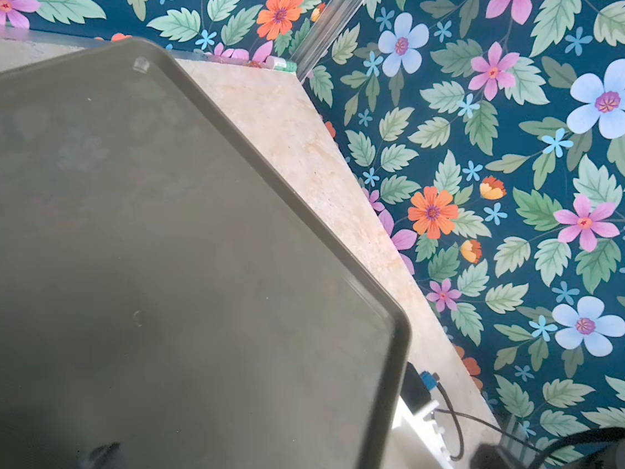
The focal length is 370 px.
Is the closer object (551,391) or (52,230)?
(52,230)

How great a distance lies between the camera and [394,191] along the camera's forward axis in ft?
2.341

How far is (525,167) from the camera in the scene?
1.895 ft

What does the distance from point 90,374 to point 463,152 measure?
0.631 meters

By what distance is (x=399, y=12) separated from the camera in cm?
64.2

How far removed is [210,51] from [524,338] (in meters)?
0.687

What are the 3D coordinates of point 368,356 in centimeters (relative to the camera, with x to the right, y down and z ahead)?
(2.7, 5.5, 17.6)

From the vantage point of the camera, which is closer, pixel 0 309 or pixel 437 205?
pixel 0 309

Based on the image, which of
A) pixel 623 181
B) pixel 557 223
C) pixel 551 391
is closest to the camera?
pixel 623 181

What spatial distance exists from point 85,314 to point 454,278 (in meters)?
0.659

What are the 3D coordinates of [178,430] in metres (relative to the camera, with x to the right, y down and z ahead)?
(-0.042, 0.058, 0.114)

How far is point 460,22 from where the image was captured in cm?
59.0

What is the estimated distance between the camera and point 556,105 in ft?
1.767

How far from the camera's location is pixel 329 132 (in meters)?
0.708

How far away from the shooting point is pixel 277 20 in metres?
0.638

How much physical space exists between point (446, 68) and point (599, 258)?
35.5cm

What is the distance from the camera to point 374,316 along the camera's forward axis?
0.626 feet

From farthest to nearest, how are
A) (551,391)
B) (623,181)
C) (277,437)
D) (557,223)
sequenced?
(551,391), (557,223), (623,181), (277,437)

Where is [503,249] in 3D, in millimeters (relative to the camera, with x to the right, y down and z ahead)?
(317, 25, 621)

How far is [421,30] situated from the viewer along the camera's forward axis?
627 mm

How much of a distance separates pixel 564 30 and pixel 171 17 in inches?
20.99

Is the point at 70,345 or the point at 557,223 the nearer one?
the point at 70,345

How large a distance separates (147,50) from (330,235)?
0.122m
